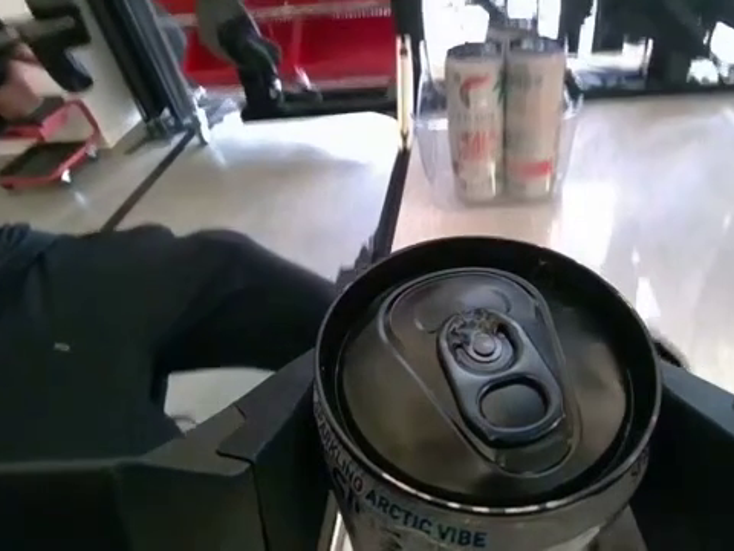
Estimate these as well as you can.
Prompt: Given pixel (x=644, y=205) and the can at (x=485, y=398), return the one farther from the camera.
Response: pixel (x=644, y=205)

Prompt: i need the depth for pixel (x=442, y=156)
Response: ~51 cm

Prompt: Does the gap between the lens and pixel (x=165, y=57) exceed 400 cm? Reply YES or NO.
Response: NO

